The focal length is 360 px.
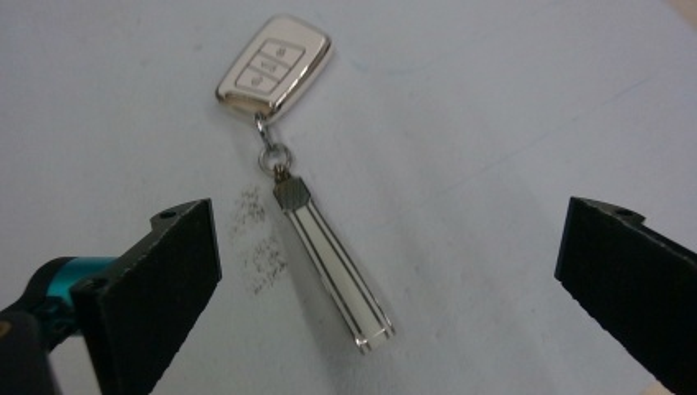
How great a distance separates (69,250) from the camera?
17.7 cm

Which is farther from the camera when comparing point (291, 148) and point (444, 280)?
point (291, 148)

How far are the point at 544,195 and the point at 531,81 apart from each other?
71mm

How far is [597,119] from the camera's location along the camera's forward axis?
0.666 feet

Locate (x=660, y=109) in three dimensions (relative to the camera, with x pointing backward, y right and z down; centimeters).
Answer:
(-20.5, 18.0, -5.1)

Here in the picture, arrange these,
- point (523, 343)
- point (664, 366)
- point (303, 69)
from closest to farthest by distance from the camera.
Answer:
point (664, 366) → point (523, 343) → point (303, 69)

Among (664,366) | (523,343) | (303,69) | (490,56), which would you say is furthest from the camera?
(490,56)

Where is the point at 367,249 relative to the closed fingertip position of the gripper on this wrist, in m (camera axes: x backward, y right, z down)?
(-0.067, 0.001, 0.020)

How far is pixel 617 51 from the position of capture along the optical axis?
217 millimetres

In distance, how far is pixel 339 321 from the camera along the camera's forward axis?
169 mm

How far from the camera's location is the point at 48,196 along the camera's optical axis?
0.186 metres

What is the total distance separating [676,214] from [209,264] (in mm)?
228

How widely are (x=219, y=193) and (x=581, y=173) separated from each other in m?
0.194

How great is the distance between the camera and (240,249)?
179 mm

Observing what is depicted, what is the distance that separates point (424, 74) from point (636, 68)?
0.129m

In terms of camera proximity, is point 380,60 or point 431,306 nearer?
point 431,306

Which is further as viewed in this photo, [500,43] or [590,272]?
[500,43]

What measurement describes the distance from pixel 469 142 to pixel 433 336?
0.104 meters

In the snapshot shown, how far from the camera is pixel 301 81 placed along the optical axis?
0.193 metres

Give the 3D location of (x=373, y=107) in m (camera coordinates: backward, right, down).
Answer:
(-0.204, 0.015, -0.051)

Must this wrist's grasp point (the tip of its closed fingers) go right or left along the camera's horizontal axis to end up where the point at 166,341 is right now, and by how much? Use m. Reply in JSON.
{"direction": "left", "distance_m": 0.047}

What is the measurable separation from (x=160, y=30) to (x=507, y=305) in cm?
25.1

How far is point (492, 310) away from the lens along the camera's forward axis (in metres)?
0.171

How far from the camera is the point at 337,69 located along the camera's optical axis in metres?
0.211

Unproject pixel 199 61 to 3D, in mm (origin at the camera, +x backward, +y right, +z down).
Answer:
(-212, -88, -80)

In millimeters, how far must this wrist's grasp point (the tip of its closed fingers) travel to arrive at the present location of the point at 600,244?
58

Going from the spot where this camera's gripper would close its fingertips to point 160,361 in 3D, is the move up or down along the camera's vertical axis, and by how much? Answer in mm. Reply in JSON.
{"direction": "down", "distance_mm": 27}
